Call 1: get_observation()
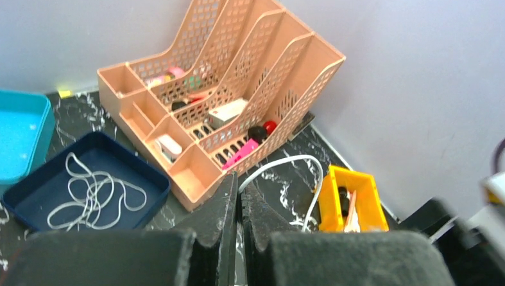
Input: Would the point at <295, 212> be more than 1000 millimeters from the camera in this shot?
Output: Nope.
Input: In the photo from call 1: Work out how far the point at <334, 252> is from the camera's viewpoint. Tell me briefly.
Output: The depth at the point at <334, 252> is 32 millimeters.
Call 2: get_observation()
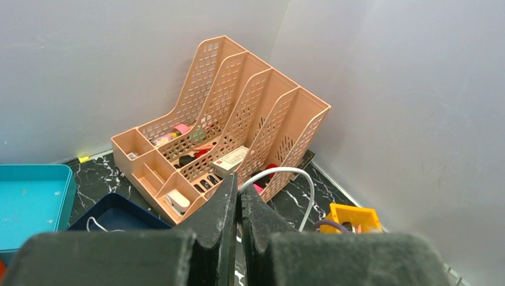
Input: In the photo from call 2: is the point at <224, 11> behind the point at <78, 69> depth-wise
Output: Yep.
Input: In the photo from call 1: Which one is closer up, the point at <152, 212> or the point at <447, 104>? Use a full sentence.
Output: Between the point at <152, 212> and the point at <447, 104>, the lens is nearest to the point at <152, 212>.
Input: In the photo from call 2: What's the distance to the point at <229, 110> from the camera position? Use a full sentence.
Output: Relative to the camera, the point at <229, 110> sits at a depth of 779 millimeters.
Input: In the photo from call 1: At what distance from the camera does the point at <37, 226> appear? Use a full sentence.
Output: In camera coordinates, the point at <37, 226> has a depth of 390 millimeters.
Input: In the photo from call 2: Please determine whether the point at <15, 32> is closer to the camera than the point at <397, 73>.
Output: Yep.
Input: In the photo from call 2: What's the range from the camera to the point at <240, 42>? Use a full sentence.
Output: The distance between the lens and the point at <240, 42> is 781 millimeters.
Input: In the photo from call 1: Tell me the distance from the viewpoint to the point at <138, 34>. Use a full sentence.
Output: The point at <138, 34> appears at a camera distance of 618 millimeters.
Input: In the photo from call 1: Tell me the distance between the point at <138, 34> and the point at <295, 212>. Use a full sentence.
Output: The actual distance between the point at <138, 34> and the point at <295, 212> is close to 536 millimeters.
